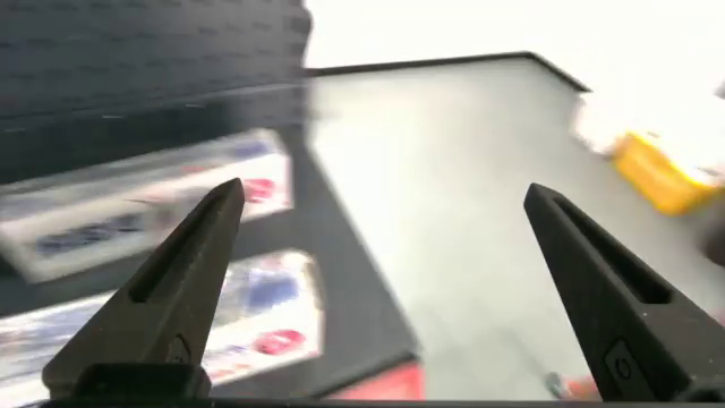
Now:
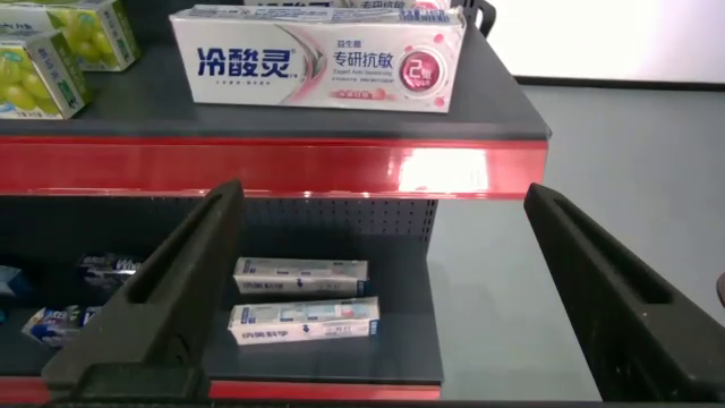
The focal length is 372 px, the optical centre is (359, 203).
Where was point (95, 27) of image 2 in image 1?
out of view
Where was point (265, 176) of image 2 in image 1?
out of view
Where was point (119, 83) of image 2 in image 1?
out of view
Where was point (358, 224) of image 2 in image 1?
hidden
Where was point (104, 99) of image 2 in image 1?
out of view
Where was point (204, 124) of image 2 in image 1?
out of view
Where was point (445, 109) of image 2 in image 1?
[321, 354]
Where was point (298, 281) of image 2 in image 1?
out of view
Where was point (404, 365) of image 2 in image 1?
out of view
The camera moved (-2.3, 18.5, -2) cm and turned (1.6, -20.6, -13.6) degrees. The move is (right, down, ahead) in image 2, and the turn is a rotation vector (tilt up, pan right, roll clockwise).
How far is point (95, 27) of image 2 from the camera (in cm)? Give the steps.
Same point in image 1: out of view, so can't triangulate
Depth by eye ≈ 29.6 cm
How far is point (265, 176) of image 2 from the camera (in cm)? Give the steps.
Same point in image 1: out of view, so can't triangulate
Depth by eye ≈ 26.8 cm
